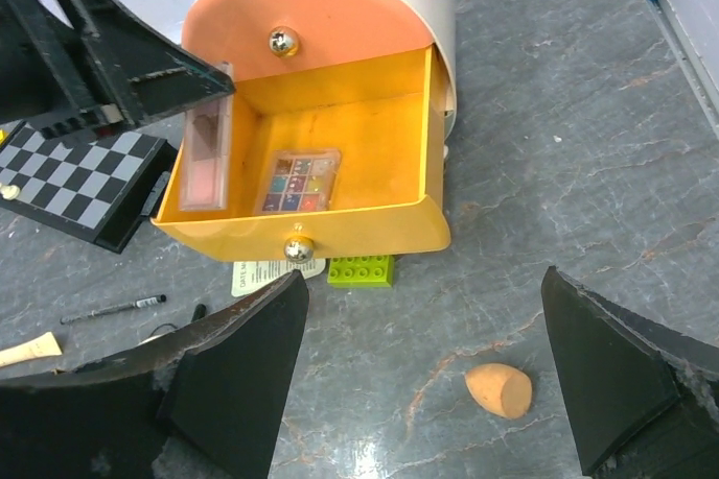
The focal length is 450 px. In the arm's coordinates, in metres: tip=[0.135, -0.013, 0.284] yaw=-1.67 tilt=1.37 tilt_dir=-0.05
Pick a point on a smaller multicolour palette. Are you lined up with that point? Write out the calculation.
Smaller multicolour palette: pixel (296, 192)
Spot straight below the gripper: (504, 386)
Gap right in the image: about -0.168 m
Gap up in the image: about 0.166 m
Image right, in the arm's axes = (cos(yaw), sin(yaw)) = (cos(-1.67), sin(-1.67)) = (-0.099, -0.995)
Image up, in the arm's axes = (-sin(yaw), cos(yaw)) = (0.995, -0.099)
Move = gap right * image right + gap up * image up = -0.168 * (-0.099, -0.995) + 0.166 * (0.995, -0.099) = (0.182, 0.151) m
Goal = tip + move = (0.135, -0.013) + (0.182, 0.151) = (0.317, 0.138) m
Distance to move = sqrt(0.182^2 + 0.151^2) = 0.236 m
Lined up (within 0.02 m)? 0.236 >= 0.02, so no
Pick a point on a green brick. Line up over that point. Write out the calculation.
Green brick: pixel (354, 270)
Spot straight below the gripper: (504, 386)
Gap right in the image: about -0.143 m
Gap up in the image: about 0.119 m
Image right, in the arm's axes = (cos(yaw), sin(yaw)) = (cos(-1.67), sin(-1.67)) = (-0.099, -0.995)
Image up, in the arm's axes = (-sin(yaw), cos(yaw)) = (0.995, -0.099)
Move = gap right * image right + gap up * image up = -0.143 * (-0.099, -0.995) + 0.119 * (0.995, -0.099) = (0.133, 0.131) m
Goal = tip + move = (0.135, -0.013) + (0.133, 0.131) = (0.268, 0.118) m
Distance to move = sqrt(0.133^2 + 0.131^2) = 0.187 m
Lined up already (within 0.02 m)? 0.187 >= 0.02, so no
